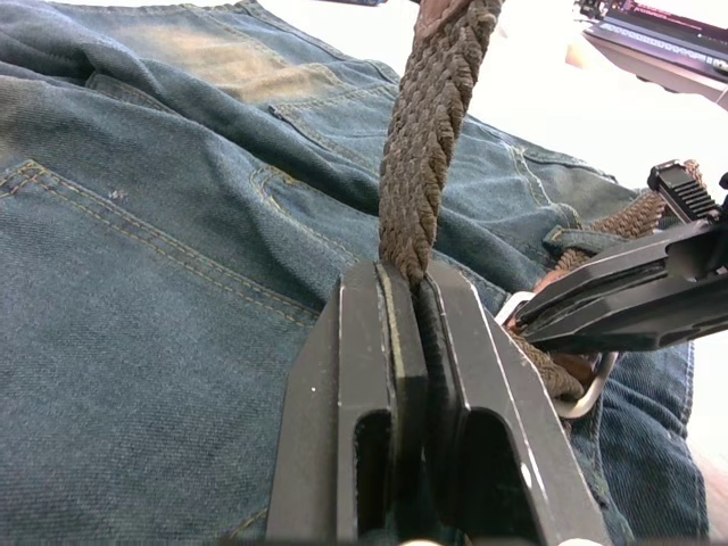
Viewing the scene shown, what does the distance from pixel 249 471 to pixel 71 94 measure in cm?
19.6

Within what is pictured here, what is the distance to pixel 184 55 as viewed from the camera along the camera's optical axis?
34.8 cm

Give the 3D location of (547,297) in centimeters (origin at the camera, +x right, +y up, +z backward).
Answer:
(7.3, -1.0, -17.5)

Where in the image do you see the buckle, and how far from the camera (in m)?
[586, 398], 0.161 m

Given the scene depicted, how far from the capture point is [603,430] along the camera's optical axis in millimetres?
158

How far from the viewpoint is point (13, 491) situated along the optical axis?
111mm

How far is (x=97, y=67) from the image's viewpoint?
0.251 metres

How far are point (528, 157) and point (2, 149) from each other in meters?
0.325

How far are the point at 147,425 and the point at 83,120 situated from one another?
0.505ft

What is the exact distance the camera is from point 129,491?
0.384 ft

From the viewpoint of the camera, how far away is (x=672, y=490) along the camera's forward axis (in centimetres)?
14.8

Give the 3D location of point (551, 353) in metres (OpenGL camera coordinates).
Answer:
(0.071, -0.030, -0.166)

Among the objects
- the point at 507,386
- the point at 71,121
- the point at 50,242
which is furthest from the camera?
the point at 71,121

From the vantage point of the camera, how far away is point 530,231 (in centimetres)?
25.1

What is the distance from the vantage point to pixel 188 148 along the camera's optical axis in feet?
0.704

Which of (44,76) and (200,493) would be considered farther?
(44,76)

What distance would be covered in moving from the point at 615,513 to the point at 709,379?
110 millimetres

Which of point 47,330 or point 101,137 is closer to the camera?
point 47,330
